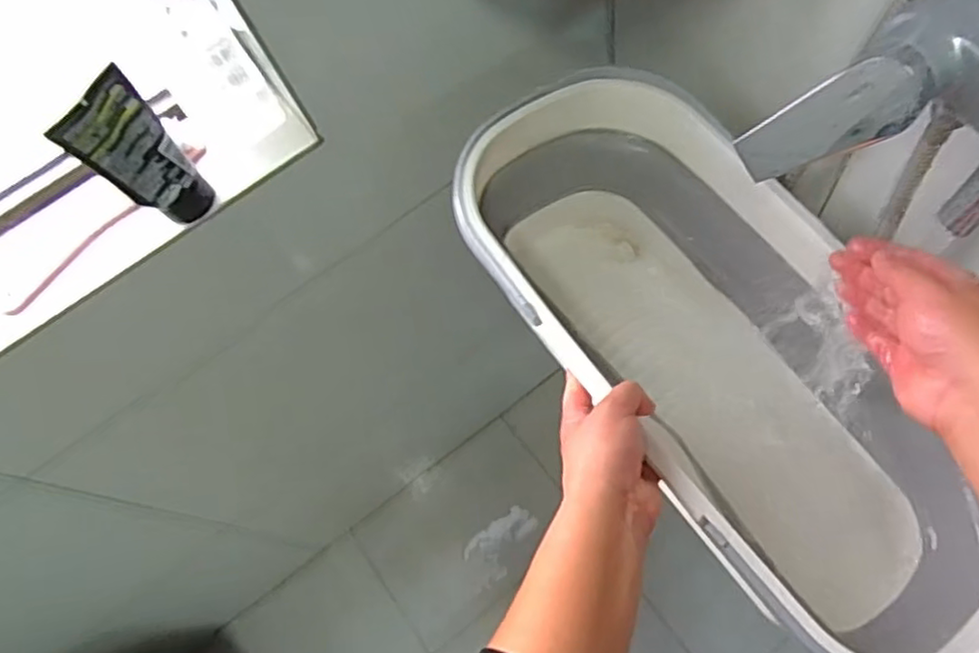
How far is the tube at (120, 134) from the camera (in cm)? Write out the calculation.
Edges: (80, 98), (206, 215)
Actual span ~ 13.8 cm
Apparent span = sqrt((206 - 80)**2 + (215 - 98)**2) = 172 px
Focal length ~ 680 px
Depth = focal length * actual span / apparent span = 680 * 13.8 / 172 = 54.6 cm
